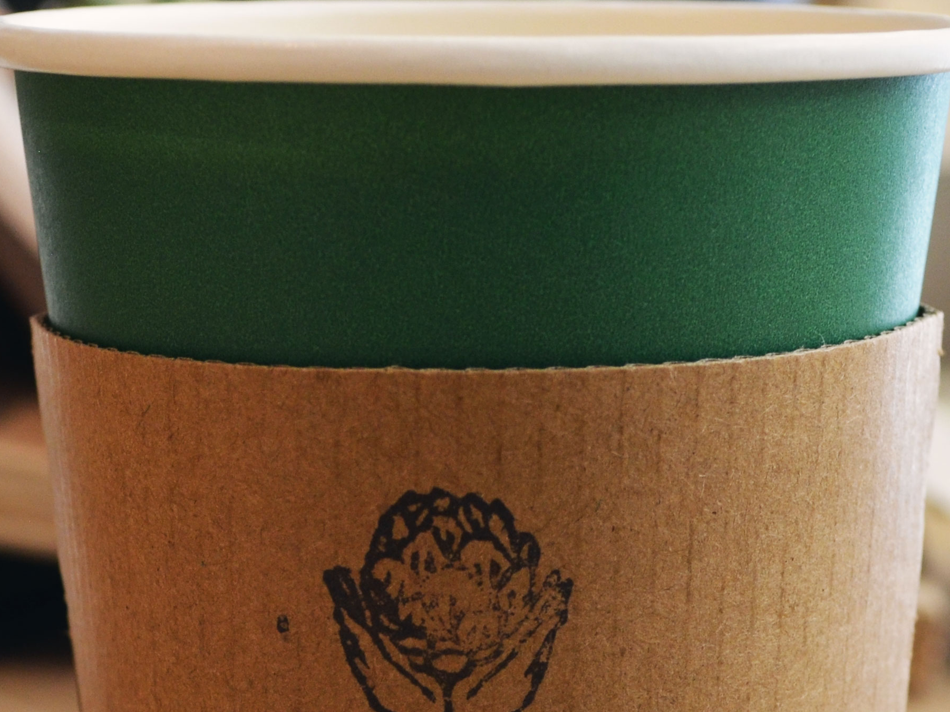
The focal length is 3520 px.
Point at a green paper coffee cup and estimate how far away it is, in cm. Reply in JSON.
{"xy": [485, 270], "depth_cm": 31.2}
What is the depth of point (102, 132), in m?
0.32
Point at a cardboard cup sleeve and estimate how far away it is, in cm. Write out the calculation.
Location: (490, 672)
Edge pixels: (77, 672), (903, 664)
Span in the image = √((903 - 77)² + (672 - 664)²) = 826 px
Actual span ≈ 7.6 cm
Distance from the camera = focal length × actual span / span in the image = 3520 × 7.6 / 826 = 32.4 cm
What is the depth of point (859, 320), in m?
0.33
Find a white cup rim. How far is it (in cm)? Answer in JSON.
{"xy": [482, 44], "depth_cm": 30.3}
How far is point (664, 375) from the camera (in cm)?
31.4
